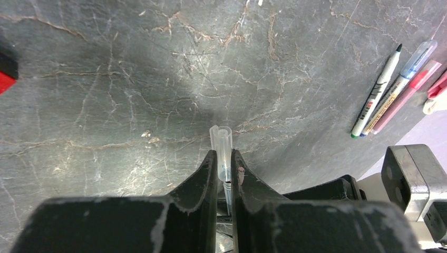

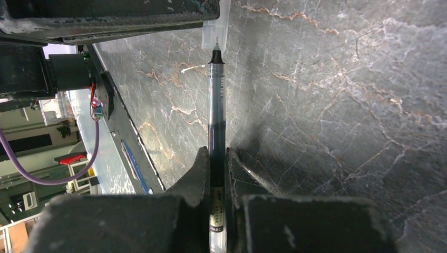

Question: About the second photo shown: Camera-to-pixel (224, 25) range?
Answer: 0.120 metres

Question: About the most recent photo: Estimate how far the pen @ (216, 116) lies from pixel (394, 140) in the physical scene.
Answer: 0.076 metres

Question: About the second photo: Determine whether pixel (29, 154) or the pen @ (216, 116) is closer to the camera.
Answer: The pen @ (216, 116)

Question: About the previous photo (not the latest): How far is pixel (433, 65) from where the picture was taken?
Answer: 0.287 metres

